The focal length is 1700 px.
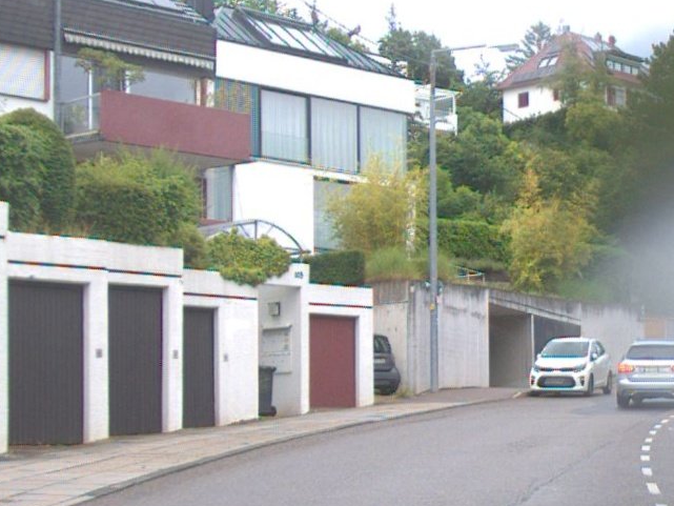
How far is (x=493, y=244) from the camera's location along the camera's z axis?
225 ft

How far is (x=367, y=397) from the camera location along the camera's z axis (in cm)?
4008

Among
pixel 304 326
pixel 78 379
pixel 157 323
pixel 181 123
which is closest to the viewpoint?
pixel 78 379

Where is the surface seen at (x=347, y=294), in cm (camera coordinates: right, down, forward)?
(27, 92, 3991)

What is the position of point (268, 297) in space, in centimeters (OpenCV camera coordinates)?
(-138, 89, 3595)

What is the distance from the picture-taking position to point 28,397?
23907 mm

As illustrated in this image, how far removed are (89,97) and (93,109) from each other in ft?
0.98

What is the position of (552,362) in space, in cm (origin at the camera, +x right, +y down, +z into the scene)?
(559, 270, 4393)

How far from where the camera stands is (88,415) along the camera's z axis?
2433cm

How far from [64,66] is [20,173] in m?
18.0

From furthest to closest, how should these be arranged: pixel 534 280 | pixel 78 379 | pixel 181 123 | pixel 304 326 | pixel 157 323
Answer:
pixel 534 280, pixel 181 123, pixel 304 326, pixel 157 323, pixel 78 379

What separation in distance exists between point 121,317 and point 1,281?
6742mm

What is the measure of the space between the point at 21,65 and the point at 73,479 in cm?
2618

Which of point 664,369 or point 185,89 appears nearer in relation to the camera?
point 664,369

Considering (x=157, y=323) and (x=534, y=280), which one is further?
(x=534, y=280)

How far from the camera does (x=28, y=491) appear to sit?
1590 cm

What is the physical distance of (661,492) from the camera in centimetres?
1570

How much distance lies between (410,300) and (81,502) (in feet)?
95.9

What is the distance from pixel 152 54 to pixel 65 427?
21.5 metres

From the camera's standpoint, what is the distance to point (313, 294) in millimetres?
39141

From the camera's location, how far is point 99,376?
2440cm

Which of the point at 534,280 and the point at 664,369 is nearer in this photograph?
the point at 664,369

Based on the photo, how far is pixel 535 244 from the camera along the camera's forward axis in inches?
2495
